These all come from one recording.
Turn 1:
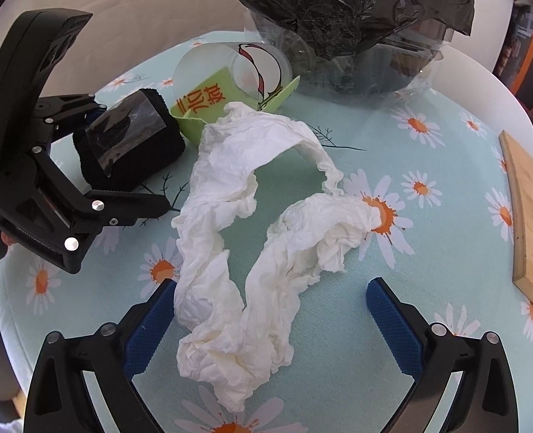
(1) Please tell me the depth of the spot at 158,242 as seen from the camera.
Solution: About 130 millimetres.
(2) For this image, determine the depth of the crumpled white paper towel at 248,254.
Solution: About 125 millimetres.
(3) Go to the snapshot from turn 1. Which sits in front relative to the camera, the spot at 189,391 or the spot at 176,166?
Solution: The spot at 189,391.
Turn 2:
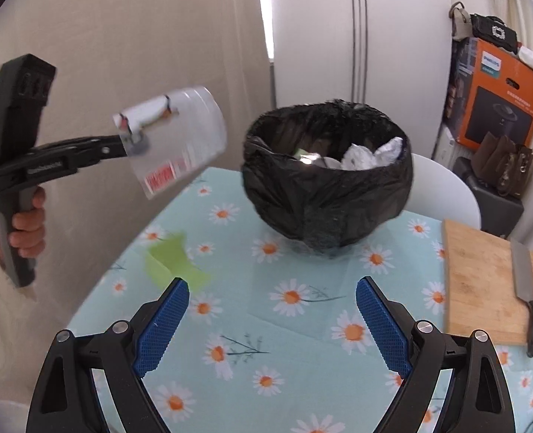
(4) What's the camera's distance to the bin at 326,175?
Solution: About 223 millimetres.
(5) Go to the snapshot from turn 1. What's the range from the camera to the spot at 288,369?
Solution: About 93 millimetres.
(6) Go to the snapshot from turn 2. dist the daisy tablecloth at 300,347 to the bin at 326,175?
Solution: About 218 millimetres.
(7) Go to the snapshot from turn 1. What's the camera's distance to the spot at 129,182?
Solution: About 135 millimetres.
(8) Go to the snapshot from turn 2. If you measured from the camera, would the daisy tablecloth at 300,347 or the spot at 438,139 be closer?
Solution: The daisy tablecloth at 300,347.
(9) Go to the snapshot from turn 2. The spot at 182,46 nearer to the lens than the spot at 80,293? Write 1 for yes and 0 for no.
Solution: 0
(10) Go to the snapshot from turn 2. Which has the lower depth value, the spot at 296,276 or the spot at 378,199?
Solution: The spot at 378,199.
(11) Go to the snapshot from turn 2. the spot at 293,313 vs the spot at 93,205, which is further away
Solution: The spot at 93,205.
